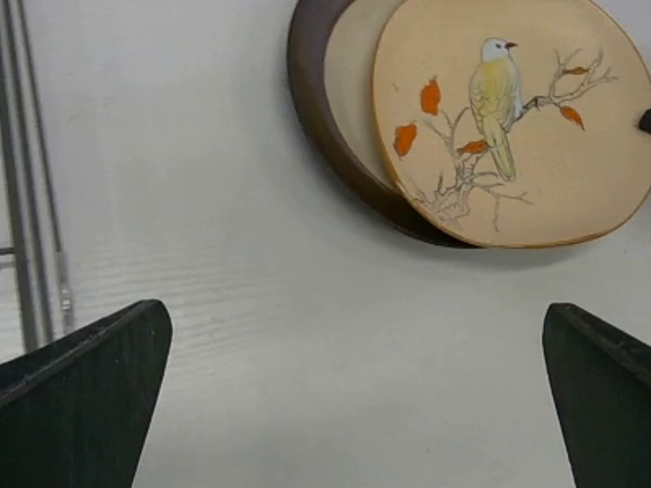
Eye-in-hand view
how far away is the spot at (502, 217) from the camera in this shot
The spot at (502, 217) sits about 39.2 cm away.
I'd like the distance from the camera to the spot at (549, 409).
It's 41.0 cm away.
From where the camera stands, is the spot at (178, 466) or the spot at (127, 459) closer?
Pretty sure it's the spot at (127, 459).
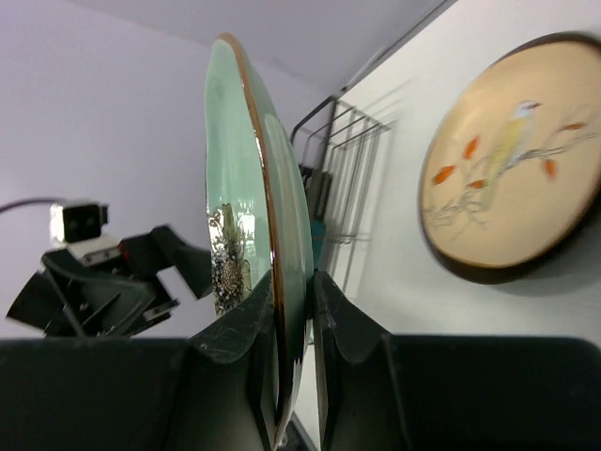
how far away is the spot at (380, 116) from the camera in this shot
The spot at (380, 116) sits about 66.6 cm away.
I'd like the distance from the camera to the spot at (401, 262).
It's 49.0 cm away.
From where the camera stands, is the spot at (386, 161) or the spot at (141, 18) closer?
Pretty sure it's the spot at (386, 161).
